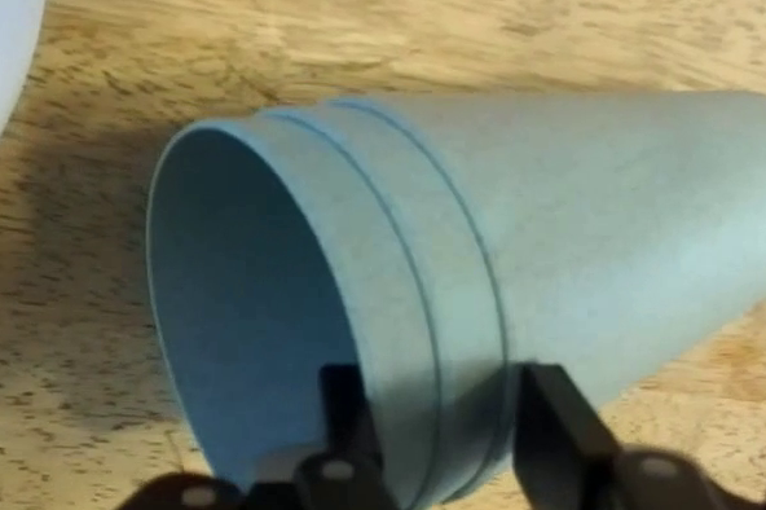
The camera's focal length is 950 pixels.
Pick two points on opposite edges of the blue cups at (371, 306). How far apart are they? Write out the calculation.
Real span ≈ 14.2 cm
Endpoints: (151, 309), (758, 302)
Span in pixels = sqrt((758 - 151)^2 + (309 - 302)^2) = 607 px
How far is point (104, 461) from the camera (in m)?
0.255
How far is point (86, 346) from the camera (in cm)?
24.1
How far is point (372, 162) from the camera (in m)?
0.163
